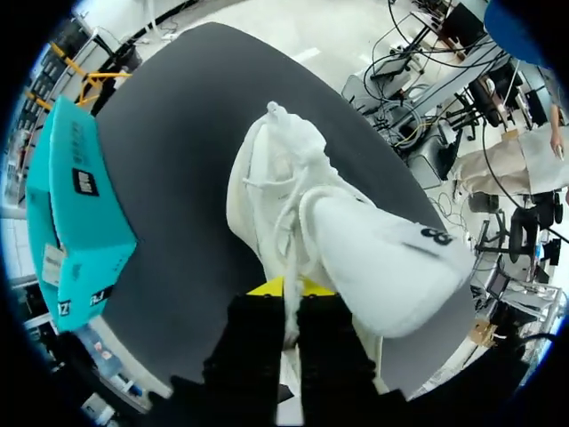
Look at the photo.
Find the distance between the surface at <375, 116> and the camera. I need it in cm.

89.3 cm

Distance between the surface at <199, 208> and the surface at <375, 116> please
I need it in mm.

1044 mm

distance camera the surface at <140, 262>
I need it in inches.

9.1 in

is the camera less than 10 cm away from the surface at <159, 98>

no

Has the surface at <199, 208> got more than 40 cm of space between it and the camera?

no

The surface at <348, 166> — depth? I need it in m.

0.257 m

